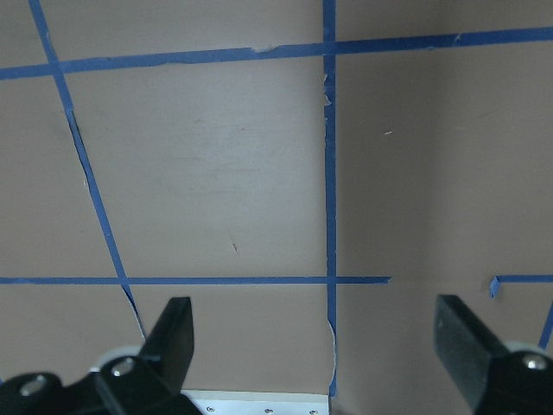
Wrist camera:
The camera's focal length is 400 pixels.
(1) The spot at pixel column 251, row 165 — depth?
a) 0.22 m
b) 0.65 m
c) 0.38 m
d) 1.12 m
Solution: c
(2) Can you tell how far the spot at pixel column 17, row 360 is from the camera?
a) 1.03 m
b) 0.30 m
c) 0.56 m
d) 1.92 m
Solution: c
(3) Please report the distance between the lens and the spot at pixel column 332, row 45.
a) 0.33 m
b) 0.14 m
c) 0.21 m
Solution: a
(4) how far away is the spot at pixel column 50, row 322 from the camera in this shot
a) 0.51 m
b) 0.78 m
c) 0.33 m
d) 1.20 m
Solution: a
